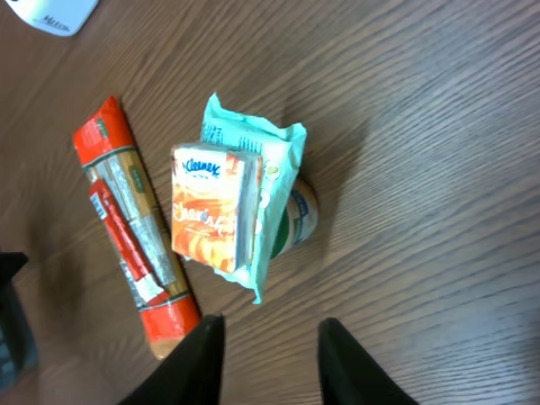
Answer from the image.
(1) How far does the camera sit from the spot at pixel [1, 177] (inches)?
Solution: Approximately 24.7 inches
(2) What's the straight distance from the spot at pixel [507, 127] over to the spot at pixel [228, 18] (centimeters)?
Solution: Approximately 25.9 centimeters
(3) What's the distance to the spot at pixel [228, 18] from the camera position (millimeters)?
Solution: Approximately 348 millimeters
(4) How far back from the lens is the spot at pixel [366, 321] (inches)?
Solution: Approximately 12.8 inches
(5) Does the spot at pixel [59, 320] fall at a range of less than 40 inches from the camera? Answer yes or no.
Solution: Yes
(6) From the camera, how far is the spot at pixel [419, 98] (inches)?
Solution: Approximately 10.8 inches
